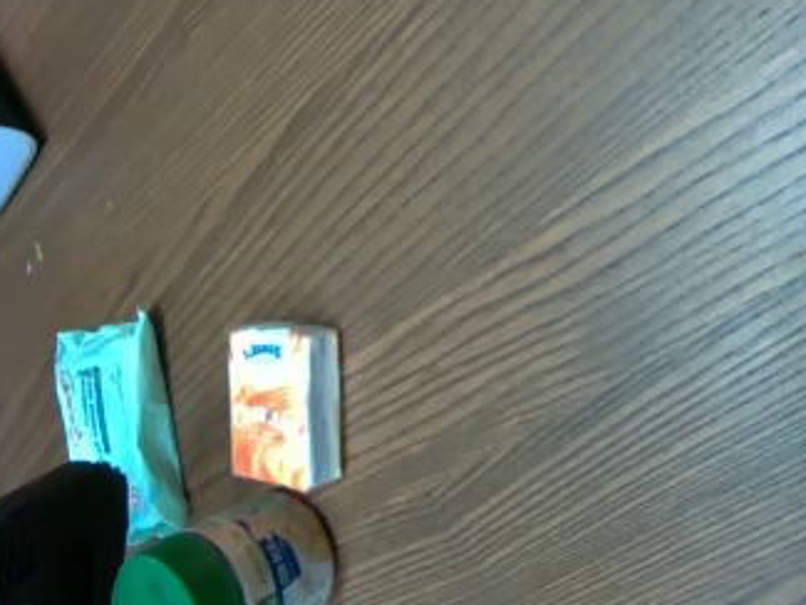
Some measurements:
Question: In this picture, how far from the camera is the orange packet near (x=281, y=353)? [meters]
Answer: The orange packet near (x=281, y=353) sits about 0.38 m away.

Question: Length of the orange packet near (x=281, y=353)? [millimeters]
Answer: close to 78 mm

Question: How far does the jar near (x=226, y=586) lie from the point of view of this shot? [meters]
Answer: 0.34 m, roughly.

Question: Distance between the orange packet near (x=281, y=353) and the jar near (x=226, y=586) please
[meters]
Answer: The distance is about 0.10 m.

